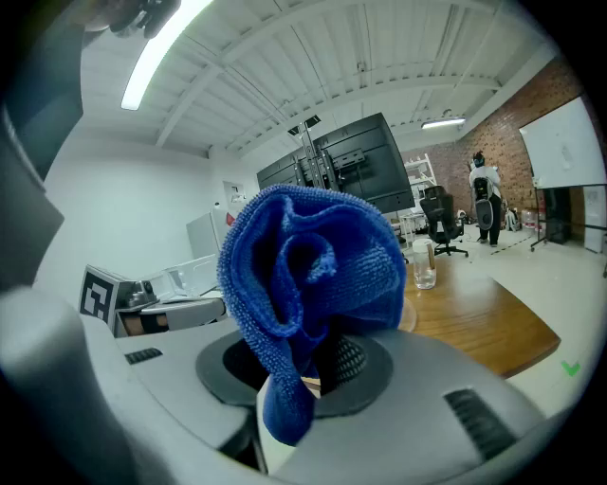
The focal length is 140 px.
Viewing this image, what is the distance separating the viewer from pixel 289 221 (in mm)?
62

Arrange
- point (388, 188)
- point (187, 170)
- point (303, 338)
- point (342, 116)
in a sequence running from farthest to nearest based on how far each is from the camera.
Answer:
point (342, 116) → point (187, 170) → point (388, 188) → point (303, 338)

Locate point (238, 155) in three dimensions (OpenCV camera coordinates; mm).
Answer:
(-1264, -1752, 2540)

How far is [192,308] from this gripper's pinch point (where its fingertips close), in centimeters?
12.6

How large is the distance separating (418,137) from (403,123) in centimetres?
65.0

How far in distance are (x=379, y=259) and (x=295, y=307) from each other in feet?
0.147

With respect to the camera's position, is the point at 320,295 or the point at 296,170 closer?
the point at 320,295

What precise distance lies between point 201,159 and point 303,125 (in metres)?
2.069

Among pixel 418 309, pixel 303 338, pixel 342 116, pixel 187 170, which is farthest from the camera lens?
pixel 342 116

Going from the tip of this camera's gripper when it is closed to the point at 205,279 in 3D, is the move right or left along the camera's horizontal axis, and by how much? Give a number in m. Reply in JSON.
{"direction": "left", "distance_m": 0.717}

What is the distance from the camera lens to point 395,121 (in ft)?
7.589

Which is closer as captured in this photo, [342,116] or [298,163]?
[298,163]

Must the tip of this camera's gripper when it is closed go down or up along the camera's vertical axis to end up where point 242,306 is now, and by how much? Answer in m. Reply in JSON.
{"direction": "up", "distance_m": 0.026}

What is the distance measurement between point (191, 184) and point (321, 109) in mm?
2308

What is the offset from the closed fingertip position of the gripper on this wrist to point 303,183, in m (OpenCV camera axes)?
(0.031, -0.454, 0.840)

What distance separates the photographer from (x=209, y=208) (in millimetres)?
1994

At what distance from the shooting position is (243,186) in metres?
2.589

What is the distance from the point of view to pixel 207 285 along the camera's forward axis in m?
0.961

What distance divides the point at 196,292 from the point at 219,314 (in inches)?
39.65

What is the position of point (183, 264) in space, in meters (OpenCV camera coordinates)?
(-0.815, 0.164, 0.830)

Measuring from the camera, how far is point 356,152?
771mm

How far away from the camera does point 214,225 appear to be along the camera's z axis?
1491mm

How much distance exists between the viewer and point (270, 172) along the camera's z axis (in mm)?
1237

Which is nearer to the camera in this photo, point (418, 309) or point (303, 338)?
point (303, 338)

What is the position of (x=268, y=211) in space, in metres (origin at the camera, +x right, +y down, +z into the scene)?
(-0.014, -0.013, 0.063)

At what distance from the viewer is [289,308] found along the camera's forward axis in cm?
6.1

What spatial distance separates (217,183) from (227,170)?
1.214ft
